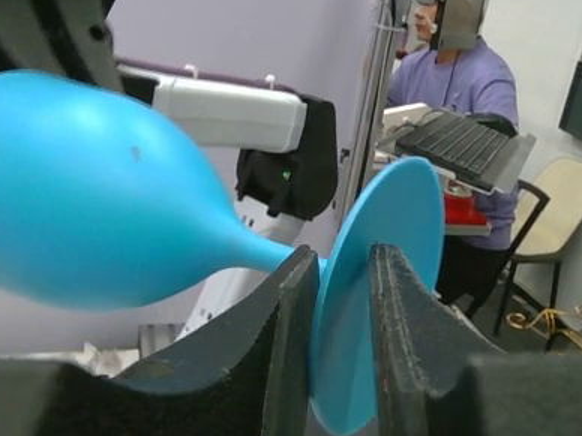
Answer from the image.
[INFO] estimated depth of the spot at 279,183: 59.2 cm
[INFO] depth to the spot at 506,291: 233.8 cm
[INFO] distance from the spot at 563,117 to the spot at 255,75: 211.0 cm
